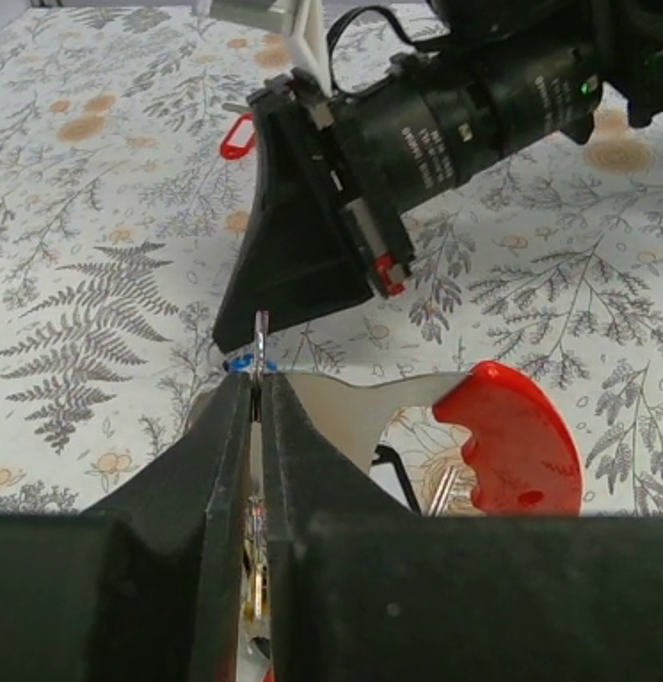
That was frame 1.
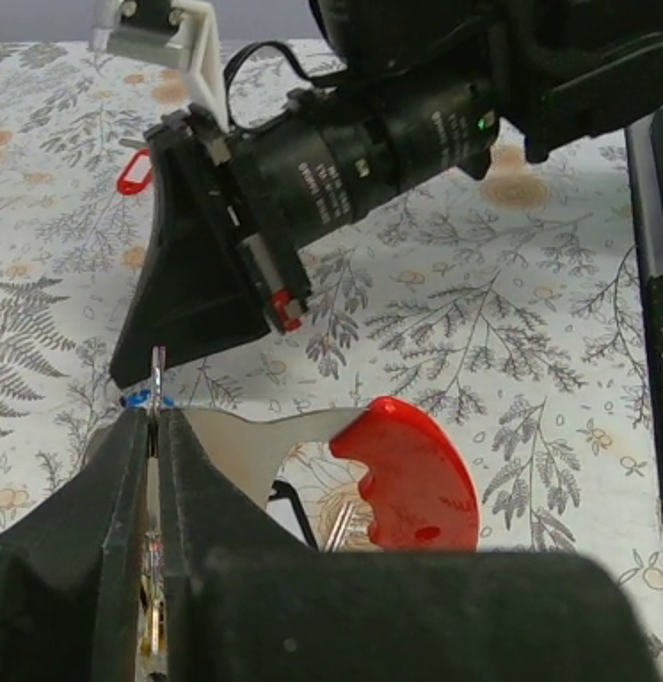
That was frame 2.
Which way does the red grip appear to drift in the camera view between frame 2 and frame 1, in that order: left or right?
right
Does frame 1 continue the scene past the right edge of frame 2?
no
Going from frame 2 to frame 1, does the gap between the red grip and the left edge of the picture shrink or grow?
grow
